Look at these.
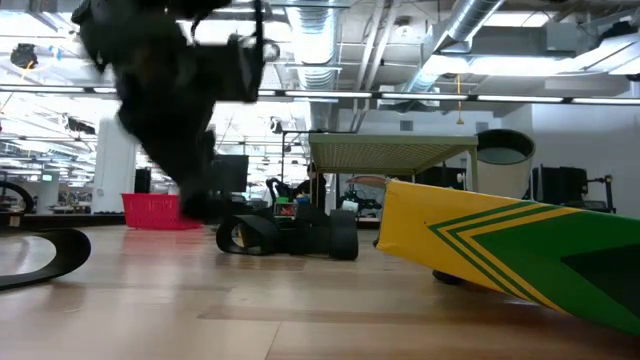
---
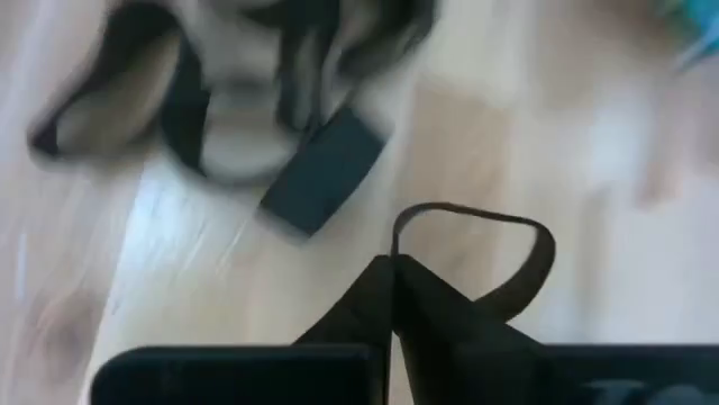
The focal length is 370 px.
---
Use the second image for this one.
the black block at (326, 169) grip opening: 2.4 cm
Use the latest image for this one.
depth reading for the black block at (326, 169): 12.4 cm
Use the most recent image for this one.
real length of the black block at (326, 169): 4.4 cm
